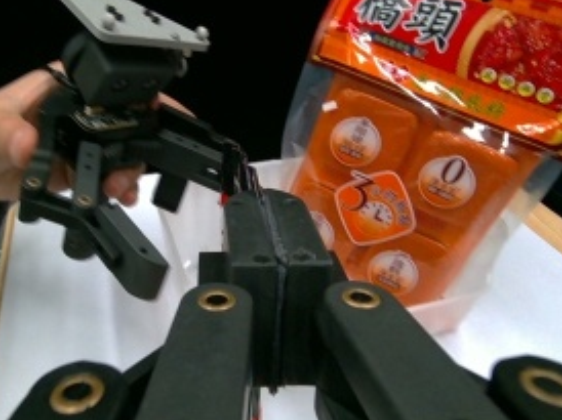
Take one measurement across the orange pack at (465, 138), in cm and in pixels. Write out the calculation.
Real size: about 18.0 cm
Edge pixels: (300, 84), (559, 170)
Size in the image = sqrt((559 - 300)^2 + (170 - 84)^2) = 273 px
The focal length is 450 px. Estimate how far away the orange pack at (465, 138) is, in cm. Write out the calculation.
Distance from the camera = focal length * real size / size in the image = 450 * 18.0 / 273 = 29.7 cm
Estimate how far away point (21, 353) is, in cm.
32.5
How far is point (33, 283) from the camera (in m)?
0.379
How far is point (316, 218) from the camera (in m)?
0.348
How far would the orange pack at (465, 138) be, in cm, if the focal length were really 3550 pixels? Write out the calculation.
Distance from the camera = focal length * real size / size in the image = 3550 * 18.0 / 273 = 234.1 cm
